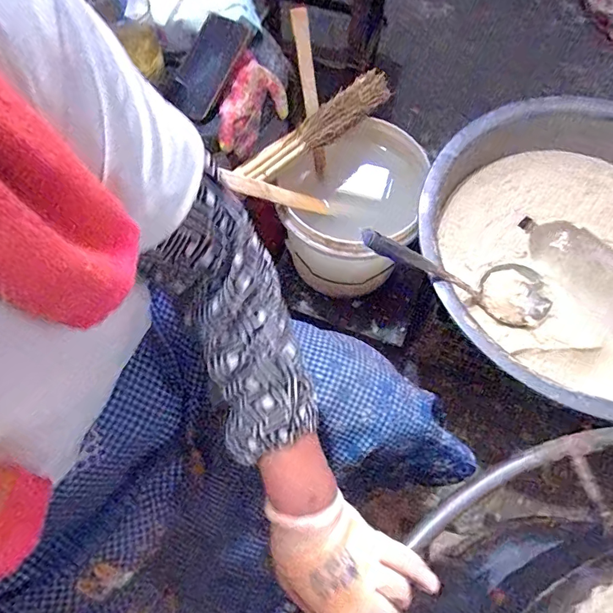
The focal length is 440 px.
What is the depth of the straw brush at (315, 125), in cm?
71.2
